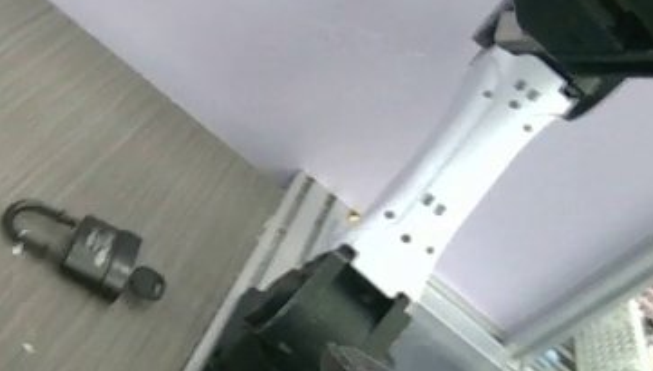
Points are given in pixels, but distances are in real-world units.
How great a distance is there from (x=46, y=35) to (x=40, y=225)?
0.244 meters

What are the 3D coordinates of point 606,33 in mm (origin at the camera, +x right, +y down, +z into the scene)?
(60, -33, 192)

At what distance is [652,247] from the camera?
78.4 centimetres

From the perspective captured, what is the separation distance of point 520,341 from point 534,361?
39mm

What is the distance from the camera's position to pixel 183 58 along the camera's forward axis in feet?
2.627

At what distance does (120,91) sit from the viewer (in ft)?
2.428

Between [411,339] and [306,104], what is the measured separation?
252 millimetres

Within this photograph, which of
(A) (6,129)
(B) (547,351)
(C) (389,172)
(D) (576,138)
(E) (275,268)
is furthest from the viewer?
(B) (547,351)

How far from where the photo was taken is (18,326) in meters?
0.491

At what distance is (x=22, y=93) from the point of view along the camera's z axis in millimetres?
647

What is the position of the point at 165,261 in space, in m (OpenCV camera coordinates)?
(-0.131, 0.061, 0.624)

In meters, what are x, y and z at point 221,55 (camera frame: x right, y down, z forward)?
(-0.107, -0.130, 0.793)

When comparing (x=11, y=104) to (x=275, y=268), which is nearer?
(x=11, y=104)

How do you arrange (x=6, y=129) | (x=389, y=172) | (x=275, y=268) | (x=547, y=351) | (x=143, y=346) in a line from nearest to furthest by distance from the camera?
(x=143, y=346) → (x=6, y=129) → (x=275, y=268) → (x=389, y=172) → (x=547, y=351)

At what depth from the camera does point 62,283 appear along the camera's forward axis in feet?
1.766

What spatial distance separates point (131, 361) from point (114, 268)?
7.0 centimetres

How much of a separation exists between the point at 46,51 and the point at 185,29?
14.6 cm

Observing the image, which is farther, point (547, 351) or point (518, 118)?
point (547, 351)

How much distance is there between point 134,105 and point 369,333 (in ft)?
1.182

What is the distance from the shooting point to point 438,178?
0.515 meters

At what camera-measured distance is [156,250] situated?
2.053ft

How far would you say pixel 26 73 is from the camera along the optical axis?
66.7 cm

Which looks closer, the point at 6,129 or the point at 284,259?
the point at 6,129
